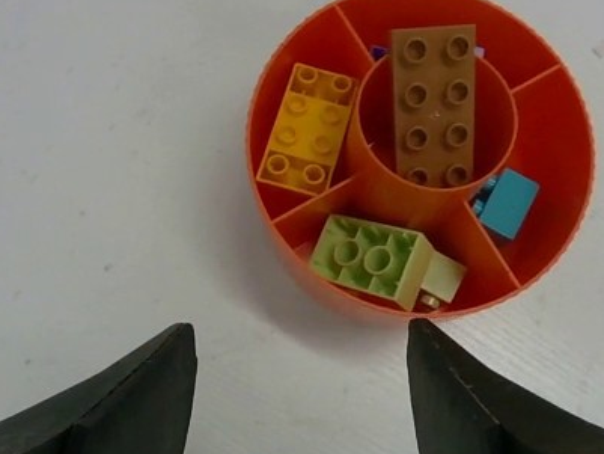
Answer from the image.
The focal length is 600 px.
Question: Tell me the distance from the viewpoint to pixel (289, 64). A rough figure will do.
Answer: It's 27 centimetres away.

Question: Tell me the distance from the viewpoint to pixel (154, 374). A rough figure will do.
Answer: It's 11 centimetres away.

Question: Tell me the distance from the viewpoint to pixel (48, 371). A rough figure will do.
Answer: It's 31 centimetres away.

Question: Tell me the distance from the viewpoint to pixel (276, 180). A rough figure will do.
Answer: It's 26 centimetres away.

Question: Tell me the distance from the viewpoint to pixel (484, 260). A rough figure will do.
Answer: It's 25 centimetres away.

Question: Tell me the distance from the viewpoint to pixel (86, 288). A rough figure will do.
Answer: It's 32 centimetres away.

